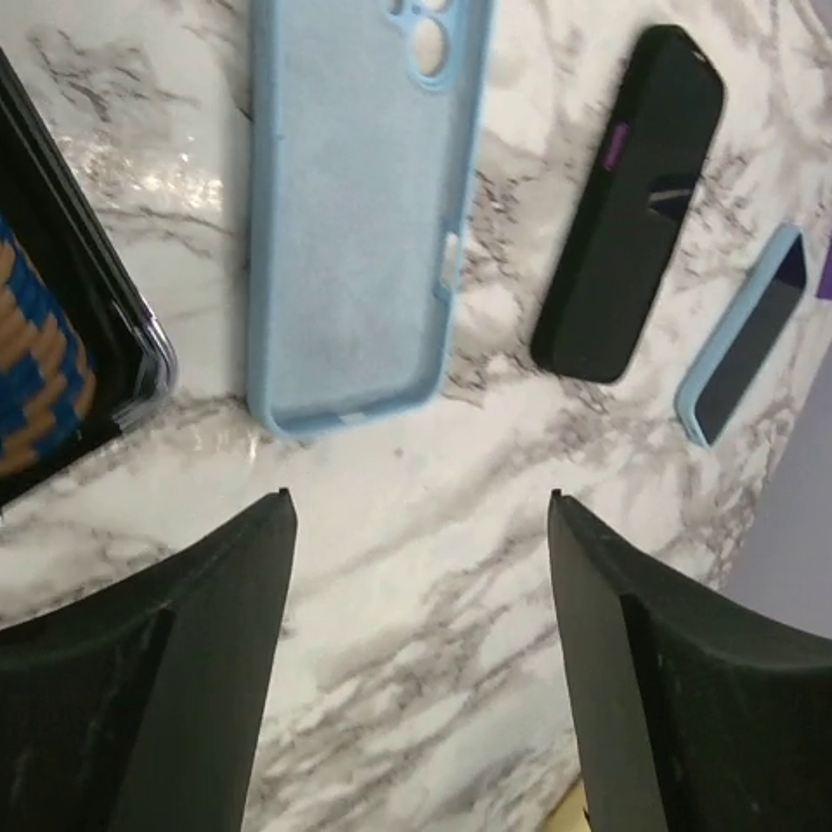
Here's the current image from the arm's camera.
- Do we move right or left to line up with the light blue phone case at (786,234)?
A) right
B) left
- A) right
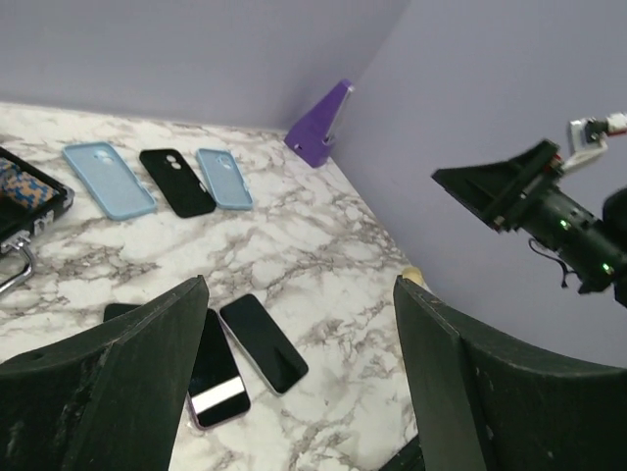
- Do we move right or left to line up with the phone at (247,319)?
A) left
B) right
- A) left
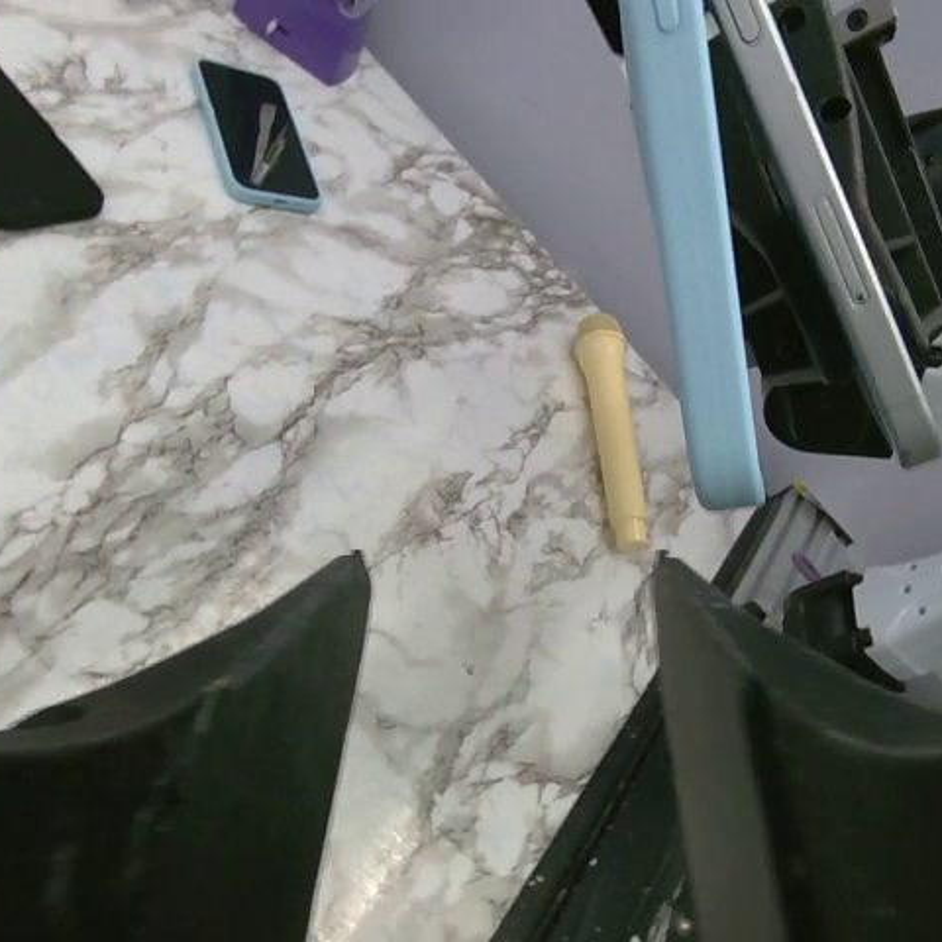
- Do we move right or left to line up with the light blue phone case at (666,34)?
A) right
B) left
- A) right
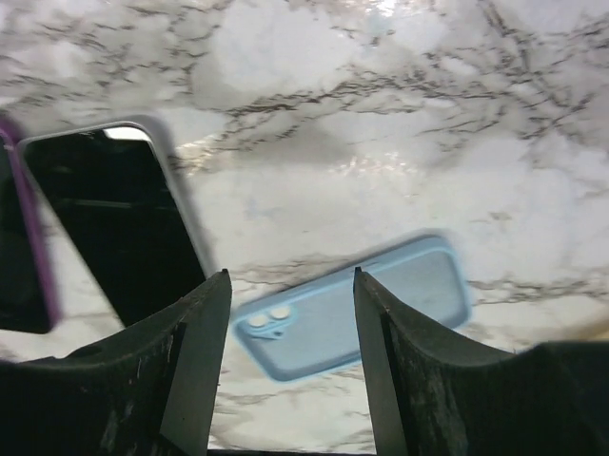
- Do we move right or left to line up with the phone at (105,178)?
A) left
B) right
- A) left
